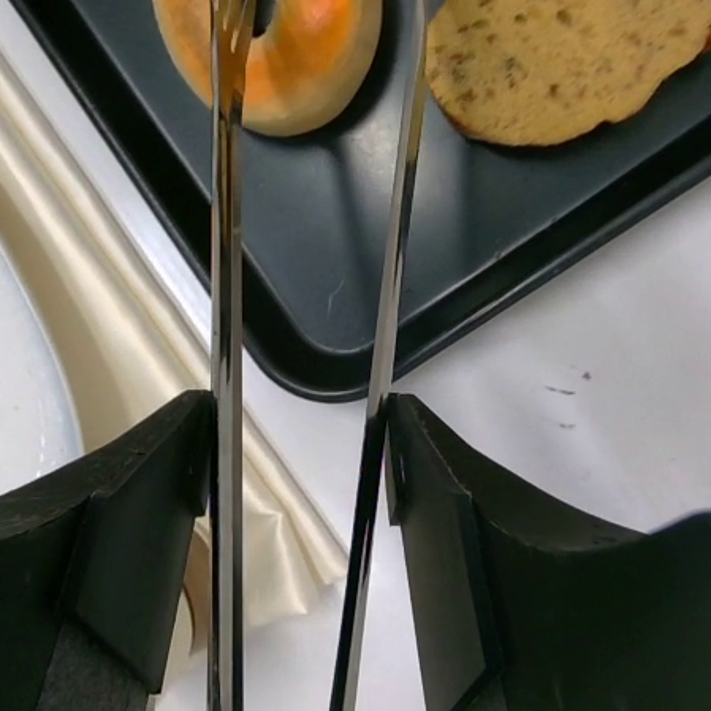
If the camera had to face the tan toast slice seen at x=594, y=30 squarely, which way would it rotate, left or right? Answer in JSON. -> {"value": "right"}
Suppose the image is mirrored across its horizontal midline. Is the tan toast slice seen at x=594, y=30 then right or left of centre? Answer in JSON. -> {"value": "right"}
